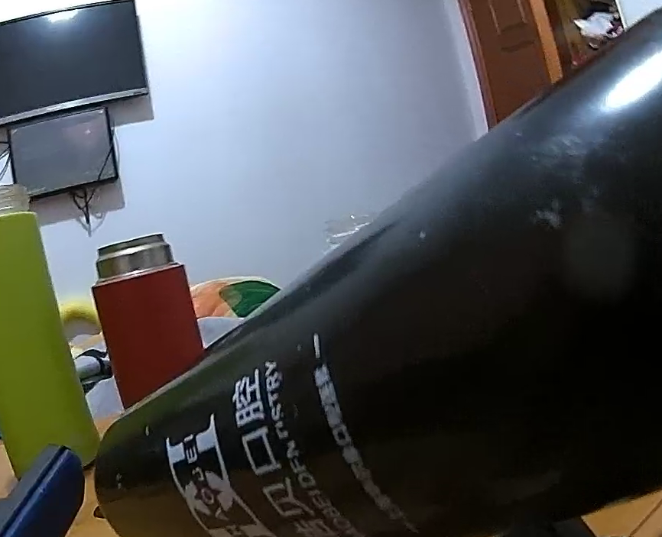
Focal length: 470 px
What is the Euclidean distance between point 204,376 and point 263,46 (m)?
Around 2.055 metres.

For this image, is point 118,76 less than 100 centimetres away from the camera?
no

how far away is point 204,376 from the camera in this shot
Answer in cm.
Depth: 9.8 centimetres.

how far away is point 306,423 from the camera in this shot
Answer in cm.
Its depth is about 7.0 centimetres.

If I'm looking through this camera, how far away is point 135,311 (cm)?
Roughly 24.8 centimetres from the viewpoint.

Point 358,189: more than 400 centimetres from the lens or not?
no

